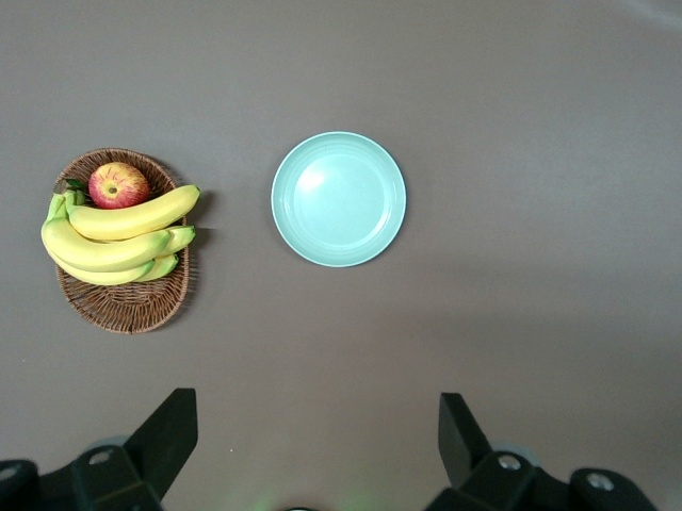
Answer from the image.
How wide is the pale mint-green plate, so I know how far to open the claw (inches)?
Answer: 7.9 inches
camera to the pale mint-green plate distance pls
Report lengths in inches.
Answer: Close to 24.8 inches.
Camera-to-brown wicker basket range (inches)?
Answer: It's roughly 25.7 inches from the lens.
